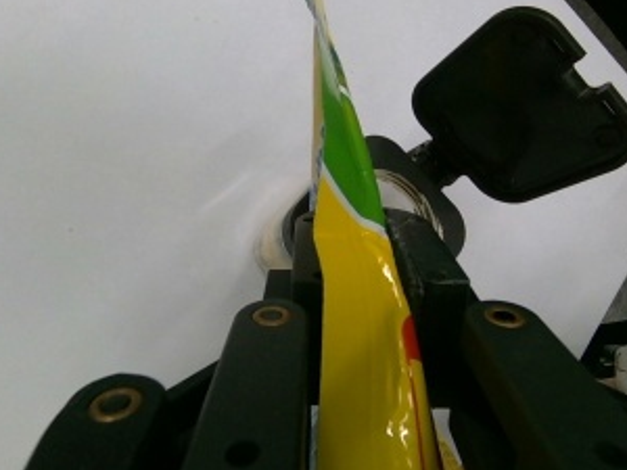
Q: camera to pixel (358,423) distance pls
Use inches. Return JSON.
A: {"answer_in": 2.7}
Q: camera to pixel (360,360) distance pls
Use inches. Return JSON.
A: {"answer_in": 2.9}
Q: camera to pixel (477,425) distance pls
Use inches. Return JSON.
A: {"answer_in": 2.9}
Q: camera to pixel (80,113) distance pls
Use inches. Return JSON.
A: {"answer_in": 9.8}
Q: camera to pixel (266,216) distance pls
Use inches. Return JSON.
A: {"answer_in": 10.9}
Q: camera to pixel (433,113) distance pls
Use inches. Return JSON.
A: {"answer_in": 8.0}
